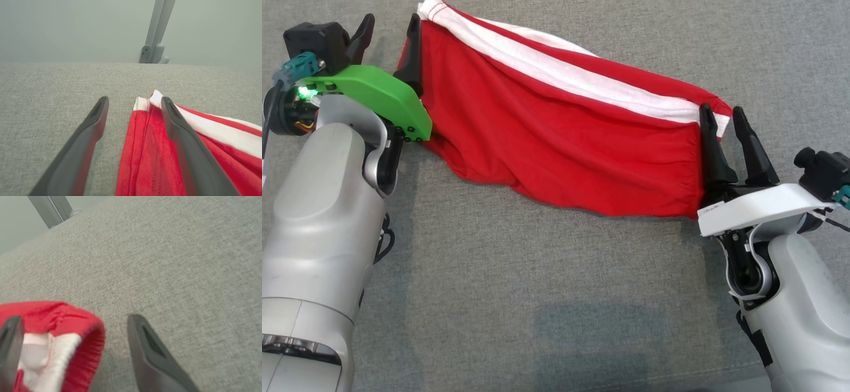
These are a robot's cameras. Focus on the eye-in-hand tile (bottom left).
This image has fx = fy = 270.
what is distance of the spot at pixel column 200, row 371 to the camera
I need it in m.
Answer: Roughly 0.114 meters
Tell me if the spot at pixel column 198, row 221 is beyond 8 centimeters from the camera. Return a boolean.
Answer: True
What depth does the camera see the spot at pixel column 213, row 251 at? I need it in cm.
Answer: Roughly 16.0 centimeters
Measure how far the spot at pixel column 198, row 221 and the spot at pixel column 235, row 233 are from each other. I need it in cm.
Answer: Roughly 2.9 centimeters
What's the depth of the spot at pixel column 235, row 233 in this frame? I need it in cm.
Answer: Roughly 16.4 centimeters
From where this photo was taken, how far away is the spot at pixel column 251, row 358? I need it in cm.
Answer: Roughly 11.2 centimeters
